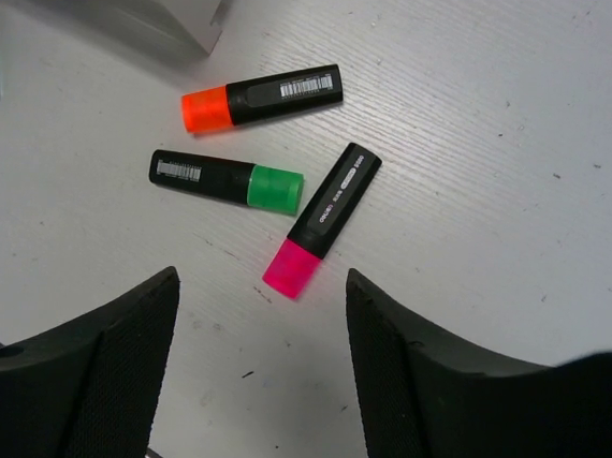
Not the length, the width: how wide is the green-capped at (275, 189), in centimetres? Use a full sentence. Edge to edge, the green-capped at (275, 189) spans 3.3 cm.
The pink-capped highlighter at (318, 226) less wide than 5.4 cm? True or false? True
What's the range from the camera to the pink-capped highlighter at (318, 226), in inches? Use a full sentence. The pink-capped highlighter at (318, 226) lies at roughly 10.3 in from the camera.
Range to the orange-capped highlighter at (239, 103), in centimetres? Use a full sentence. From the lens, the orange-capped highlighter at (239, 103) is about 26.8 cm away.
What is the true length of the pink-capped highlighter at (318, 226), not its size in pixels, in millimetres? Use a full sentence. The physical length of the pink-capped highlighter at (318, 226) comes to roughly 105 mm.
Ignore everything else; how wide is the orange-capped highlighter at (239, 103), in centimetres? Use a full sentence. The real-world width of the orange-capped highlighter at (239, 103) is close to 2.5 cm.
